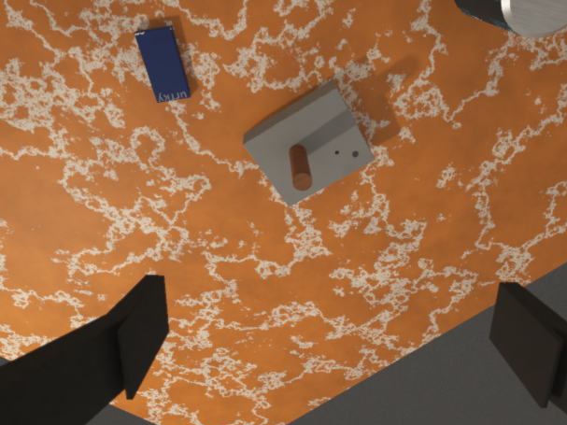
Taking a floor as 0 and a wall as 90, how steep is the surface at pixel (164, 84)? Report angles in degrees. 0
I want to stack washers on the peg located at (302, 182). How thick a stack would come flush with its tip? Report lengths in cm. 6.8
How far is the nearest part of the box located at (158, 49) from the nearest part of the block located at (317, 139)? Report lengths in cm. 6.8
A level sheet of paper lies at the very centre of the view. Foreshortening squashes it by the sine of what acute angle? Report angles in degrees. 57
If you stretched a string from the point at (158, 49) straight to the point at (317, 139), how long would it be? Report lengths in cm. 18.0
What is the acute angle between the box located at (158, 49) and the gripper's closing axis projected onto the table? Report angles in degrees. 81
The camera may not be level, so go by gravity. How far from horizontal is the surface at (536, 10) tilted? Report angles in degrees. 0
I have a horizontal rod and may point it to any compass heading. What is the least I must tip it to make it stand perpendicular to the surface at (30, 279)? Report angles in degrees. 90
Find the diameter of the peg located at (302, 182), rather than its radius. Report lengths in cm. 1.9
